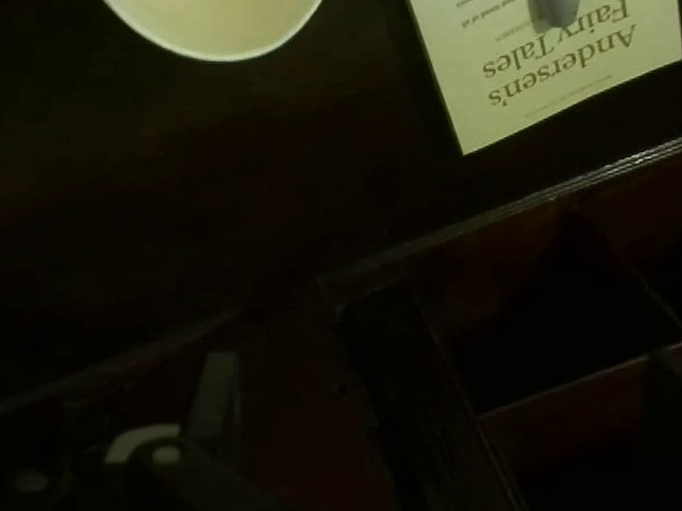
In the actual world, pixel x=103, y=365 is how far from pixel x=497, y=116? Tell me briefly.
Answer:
Close to 293 millimetres.
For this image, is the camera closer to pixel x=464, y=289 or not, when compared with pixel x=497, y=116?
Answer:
no
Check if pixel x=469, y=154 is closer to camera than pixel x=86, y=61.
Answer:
no
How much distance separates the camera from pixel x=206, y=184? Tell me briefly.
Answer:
I'd estimate 433 millimetres.
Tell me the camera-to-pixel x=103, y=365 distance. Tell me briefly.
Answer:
The depth is 490 millimetres.
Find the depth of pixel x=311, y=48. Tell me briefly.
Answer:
Close to 400 millimetres.
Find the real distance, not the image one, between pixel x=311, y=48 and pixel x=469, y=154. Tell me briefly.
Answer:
Just about 122 millimetres.
